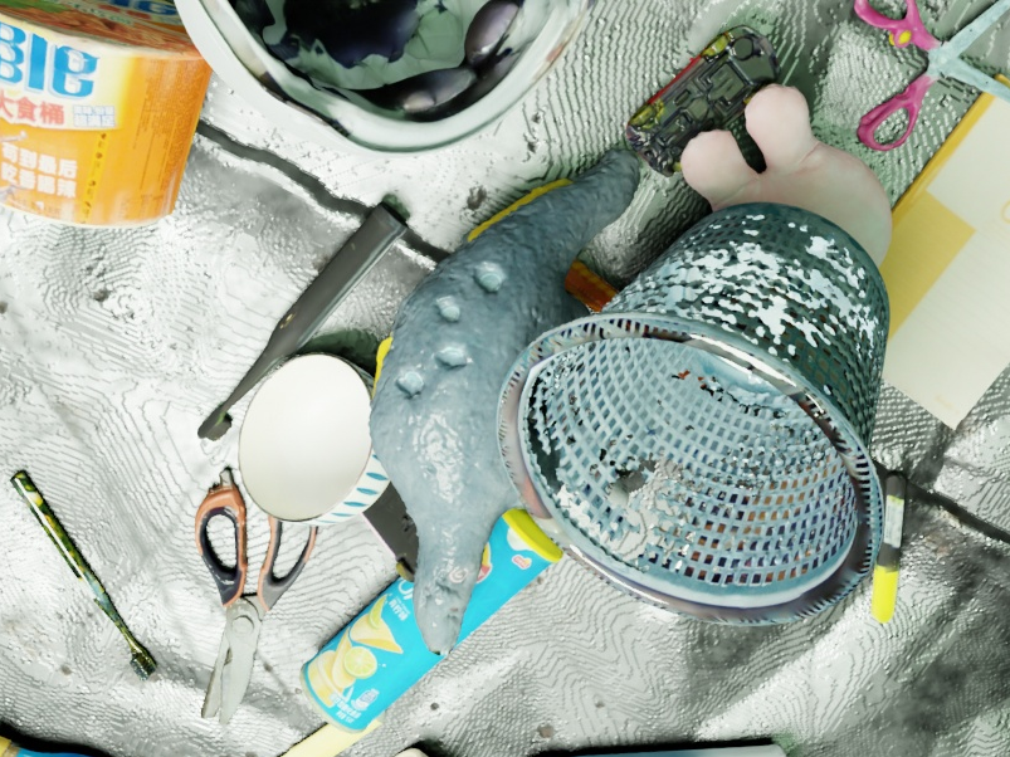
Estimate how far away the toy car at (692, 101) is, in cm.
74.6
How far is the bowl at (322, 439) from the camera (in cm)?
79.2
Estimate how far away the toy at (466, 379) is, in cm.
73.6
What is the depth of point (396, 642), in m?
0.818
